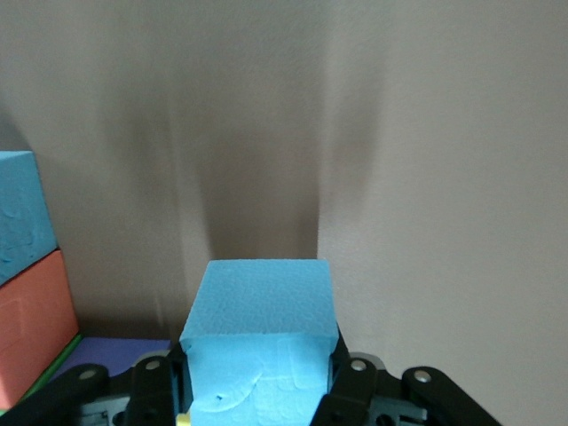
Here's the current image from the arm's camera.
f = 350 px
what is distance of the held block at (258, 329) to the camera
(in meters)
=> 0.13 meters
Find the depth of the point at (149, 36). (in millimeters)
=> 166 millimeters
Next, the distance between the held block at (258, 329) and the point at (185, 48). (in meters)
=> 0.14 meters
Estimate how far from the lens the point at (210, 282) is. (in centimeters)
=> 15 centimeters
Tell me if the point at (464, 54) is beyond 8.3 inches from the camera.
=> no
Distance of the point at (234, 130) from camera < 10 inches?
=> yes
